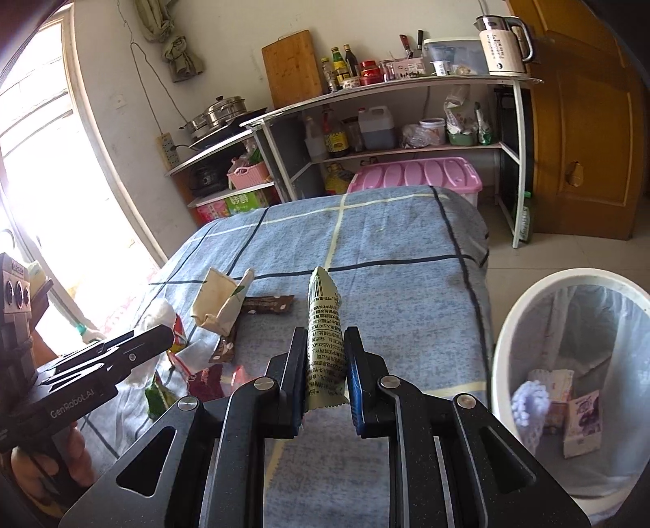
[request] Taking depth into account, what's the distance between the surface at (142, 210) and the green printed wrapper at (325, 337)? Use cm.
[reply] 142.7cm
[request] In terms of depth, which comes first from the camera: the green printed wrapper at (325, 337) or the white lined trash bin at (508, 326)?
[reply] the green printed wrapper
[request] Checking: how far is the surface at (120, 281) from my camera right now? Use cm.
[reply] 198.3cm
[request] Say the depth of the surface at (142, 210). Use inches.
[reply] 42.0in
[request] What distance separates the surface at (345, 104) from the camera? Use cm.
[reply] 101.5cm
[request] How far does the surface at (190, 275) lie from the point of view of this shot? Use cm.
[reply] 40.5cm
